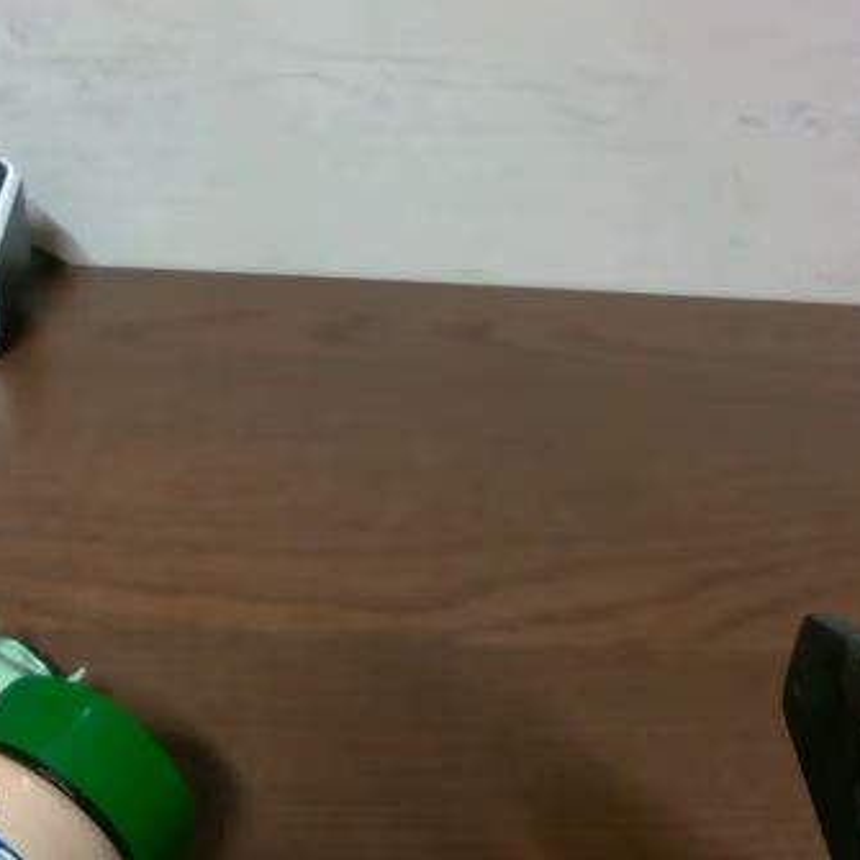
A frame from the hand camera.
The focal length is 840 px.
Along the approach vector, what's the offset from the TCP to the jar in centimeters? 6.8 centimetres
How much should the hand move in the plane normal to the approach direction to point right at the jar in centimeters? 6.9 centimetres left, 9.3 centimetres down
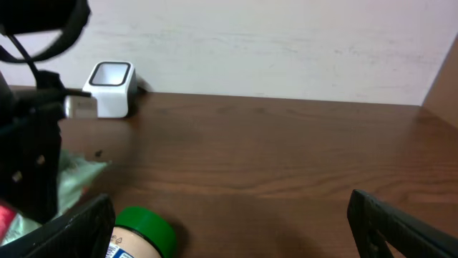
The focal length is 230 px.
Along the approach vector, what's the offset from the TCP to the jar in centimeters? 6.6 centimetres
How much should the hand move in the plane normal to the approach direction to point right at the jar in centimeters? 7.0 centimetres left, 9.4 centimetres down
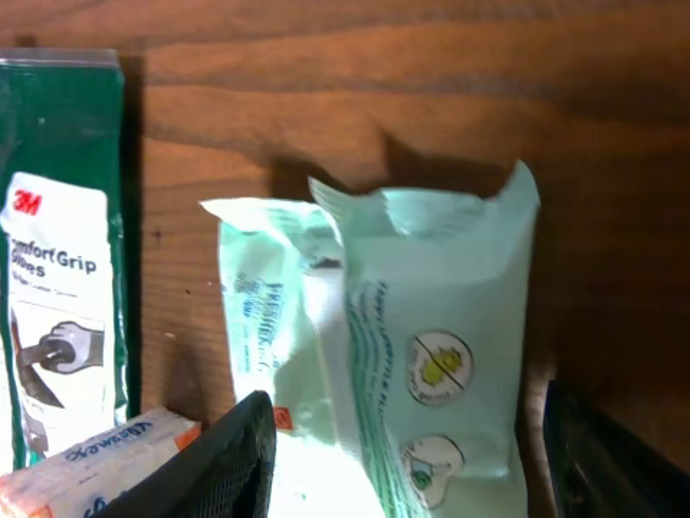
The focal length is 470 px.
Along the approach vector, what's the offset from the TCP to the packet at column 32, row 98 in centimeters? 11.1 centimetres
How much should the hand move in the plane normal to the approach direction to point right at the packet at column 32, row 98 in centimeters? 14.0 centimetres left, 5.3 centimetres up
